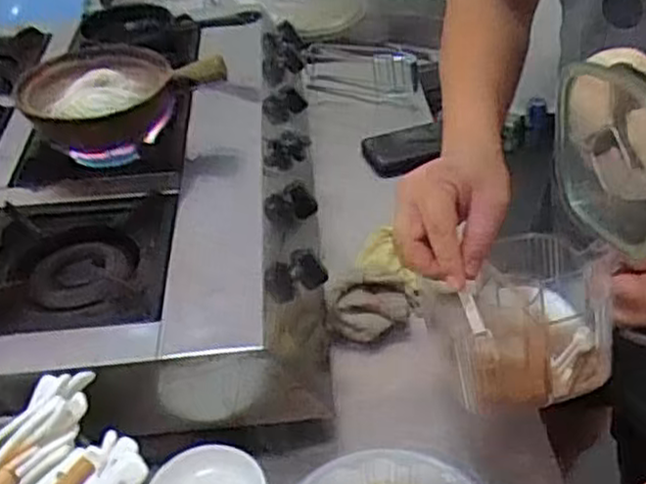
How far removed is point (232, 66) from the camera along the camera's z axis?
95.6 centimetres

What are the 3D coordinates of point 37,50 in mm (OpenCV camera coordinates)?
(-392, -264, 1019)

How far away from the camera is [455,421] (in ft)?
2.239

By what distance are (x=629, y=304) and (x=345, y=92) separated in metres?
0.636

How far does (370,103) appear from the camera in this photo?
1094mm

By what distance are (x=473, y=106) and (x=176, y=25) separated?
0.407 m

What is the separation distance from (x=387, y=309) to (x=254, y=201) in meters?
0.173

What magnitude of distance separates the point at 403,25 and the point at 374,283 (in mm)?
1241

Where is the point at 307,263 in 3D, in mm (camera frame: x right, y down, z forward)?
(-14, 20, 688)

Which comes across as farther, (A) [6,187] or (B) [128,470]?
(A) [6,187]

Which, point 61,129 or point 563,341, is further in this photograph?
point 61,129

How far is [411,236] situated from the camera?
57.5 cm

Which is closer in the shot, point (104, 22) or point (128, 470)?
point (128, 470)

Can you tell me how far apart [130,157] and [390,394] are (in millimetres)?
366

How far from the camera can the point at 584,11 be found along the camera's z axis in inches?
25.08

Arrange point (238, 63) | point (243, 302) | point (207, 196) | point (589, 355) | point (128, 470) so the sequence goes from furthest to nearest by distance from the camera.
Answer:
1. point (238, 63)
2. point (207, 196)
3. point (243, 302)
4. point (589, 355)
5. point (128, 470)

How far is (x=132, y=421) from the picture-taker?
67.8cm

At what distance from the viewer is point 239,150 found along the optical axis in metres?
0.813

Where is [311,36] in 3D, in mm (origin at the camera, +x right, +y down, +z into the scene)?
(-29, -530, 1907)

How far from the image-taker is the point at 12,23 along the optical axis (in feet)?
4.174

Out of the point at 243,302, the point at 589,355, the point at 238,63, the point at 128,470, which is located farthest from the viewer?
the point at 238,63

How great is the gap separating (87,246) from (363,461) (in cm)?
33.0

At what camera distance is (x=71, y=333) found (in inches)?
23.58
